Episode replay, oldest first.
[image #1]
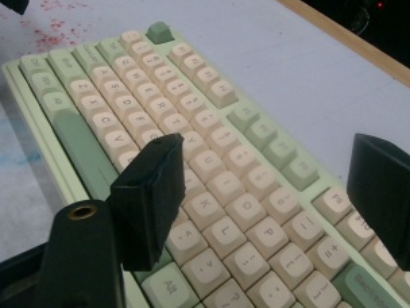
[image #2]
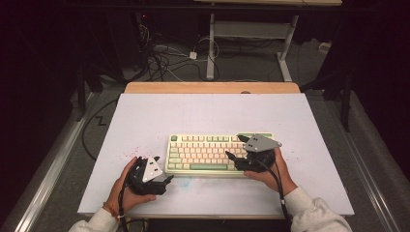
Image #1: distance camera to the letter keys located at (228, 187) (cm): 17
